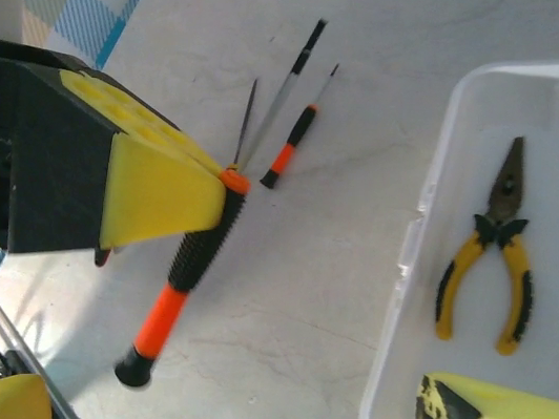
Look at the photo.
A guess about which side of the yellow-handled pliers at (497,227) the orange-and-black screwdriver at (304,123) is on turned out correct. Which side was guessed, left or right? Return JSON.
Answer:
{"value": "left"}
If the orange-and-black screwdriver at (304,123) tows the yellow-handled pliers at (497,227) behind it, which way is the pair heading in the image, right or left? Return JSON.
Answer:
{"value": "left"}
